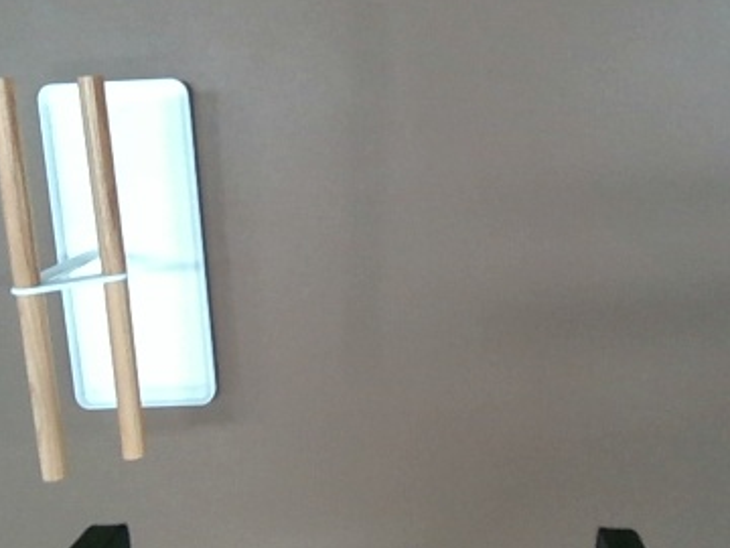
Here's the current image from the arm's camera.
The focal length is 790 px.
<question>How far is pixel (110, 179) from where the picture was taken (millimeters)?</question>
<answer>Depth: 477mm.</answer>
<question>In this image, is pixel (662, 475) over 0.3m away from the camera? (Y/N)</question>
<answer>Y</answer>
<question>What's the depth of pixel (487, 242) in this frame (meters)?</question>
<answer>I'd estimate 0.577m.</answer>
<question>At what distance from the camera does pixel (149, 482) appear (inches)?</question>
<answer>About 24.6in from the camera.</answer>
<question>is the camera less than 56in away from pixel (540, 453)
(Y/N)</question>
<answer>Y</answer>
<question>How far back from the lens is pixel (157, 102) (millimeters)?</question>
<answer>Pixel (157, 102) sits about 565mm away.</answer>
